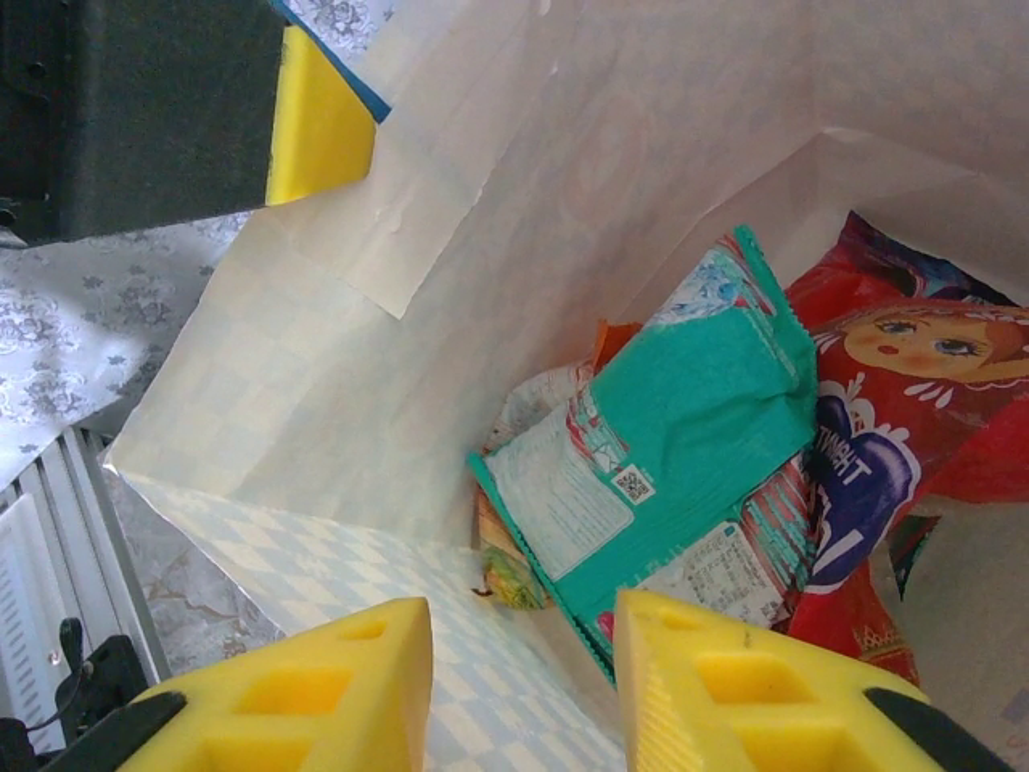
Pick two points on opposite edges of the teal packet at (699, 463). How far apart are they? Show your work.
Real span ~ 12.2 cm
Edge pixels: (539, 575), (815, 383)
Span in the image = sqrt((815 - 539)**2 + (575 - 383)**2) = 336 px
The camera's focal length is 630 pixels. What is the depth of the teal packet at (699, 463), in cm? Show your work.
Distance from the camera = focal length * real span / span in the image = 630 * 12.2 / 336 = 22.9 cm
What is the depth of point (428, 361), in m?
0.216
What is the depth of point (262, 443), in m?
0.171
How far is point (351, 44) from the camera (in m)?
0.496
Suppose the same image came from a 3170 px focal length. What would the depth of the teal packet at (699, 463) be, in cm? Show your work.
Distance from the camera = focal length * real span / span in the image = 3170 * 12.2 / 336 = 115.1 cm
